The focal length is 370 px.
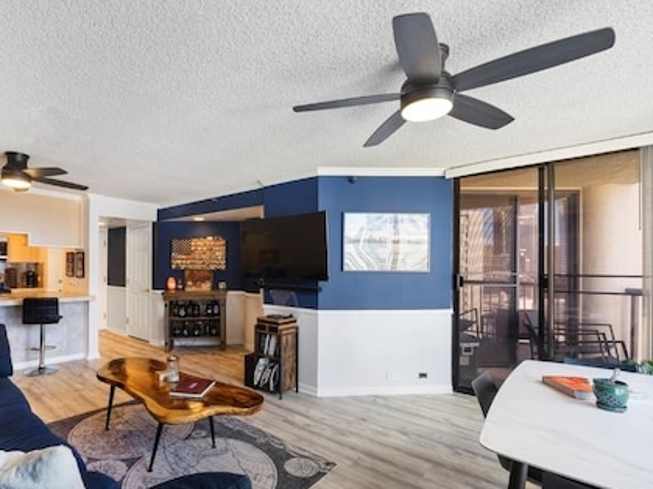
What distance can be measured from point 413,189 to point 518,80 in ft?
6.28

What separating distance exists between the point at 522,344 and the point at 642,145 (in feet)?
6.54

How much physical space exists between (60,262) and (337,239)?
5.00 m

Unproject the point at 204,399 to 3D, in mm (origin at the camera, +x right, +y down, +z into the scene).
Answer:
(-815, 1029, 2244)

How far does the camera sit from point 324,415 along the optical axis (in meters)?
3.36

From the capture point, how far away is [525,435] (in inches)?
58.8

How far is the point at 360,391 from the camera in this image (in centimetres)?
398

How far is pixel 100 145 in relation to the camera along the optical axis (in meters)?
2.98

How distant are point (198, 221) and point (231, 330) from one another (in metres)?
1.98

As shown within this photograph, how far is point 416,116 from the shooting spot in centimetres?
201

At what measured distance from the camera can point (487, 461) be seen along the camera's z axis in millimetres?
2724

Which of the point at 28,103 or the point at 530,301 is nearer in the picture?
the point at 28,103

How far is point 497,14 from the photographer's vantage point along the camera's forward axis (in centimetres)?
180

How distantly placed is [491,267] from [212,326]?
4.16m

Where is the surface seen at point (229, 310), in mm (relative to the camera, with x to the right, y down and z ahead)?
(-1734, 1172, 6119)

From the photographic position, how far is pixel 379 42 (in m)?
1.89

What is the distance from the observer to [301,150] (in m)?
3.42

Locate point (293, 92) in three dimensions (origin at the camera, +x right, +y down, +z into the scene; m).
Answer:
(-0.23, -0.91, 2.30)

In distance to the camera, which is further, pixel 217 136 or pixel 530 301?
pixel 530 301

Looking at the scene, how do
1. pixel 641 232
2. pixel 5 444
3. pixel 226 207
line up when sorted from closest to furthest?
pixel 5 444, pixel 641 232, pixel 226 207

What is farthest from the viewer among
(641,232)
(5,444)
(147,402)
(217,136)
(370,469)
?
(641,232)

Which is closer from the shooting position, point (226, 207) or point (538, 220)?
point (538, 220)

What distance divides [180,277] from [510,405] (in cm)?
538
